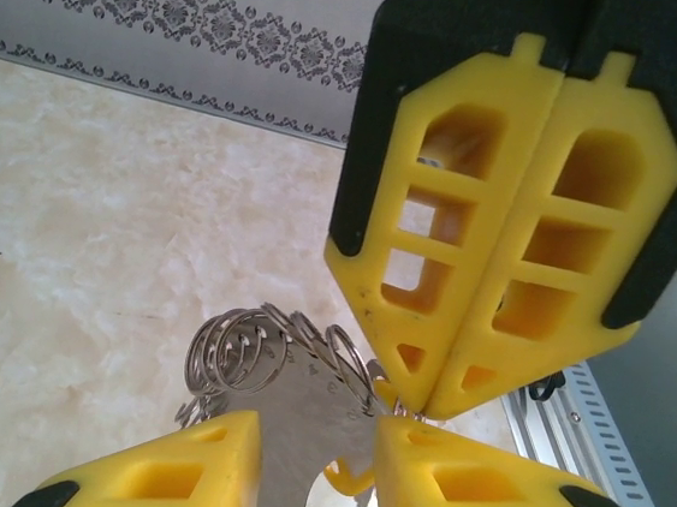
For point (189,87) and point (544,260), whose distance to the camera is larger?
point (189,87)
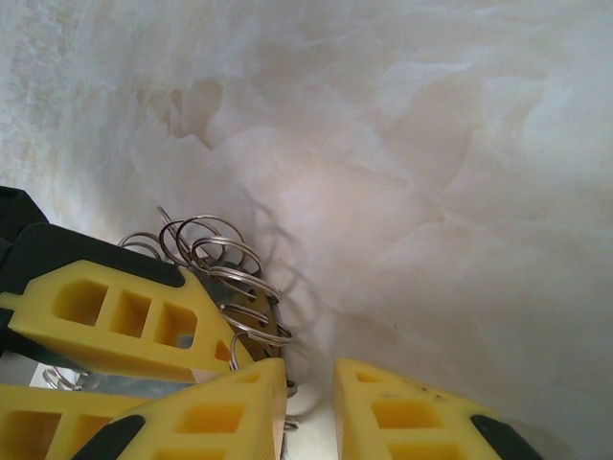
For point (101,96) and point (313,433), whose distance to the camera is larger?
point (101,96)
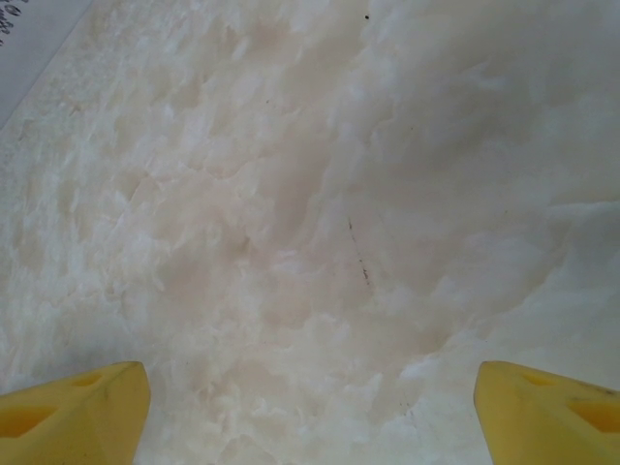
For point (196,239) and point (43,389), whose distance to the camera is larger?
point (196,239)
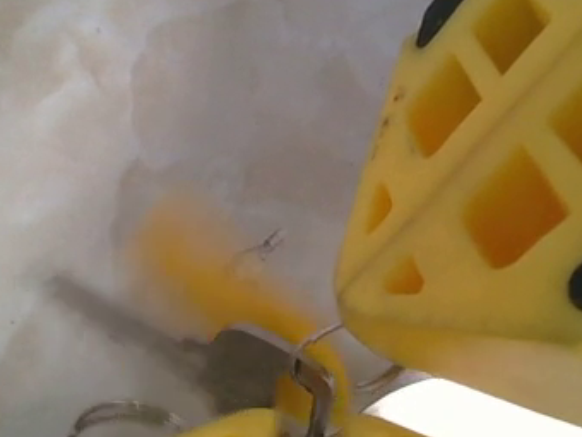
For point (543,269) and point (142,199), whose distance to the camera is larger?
point (142,199)
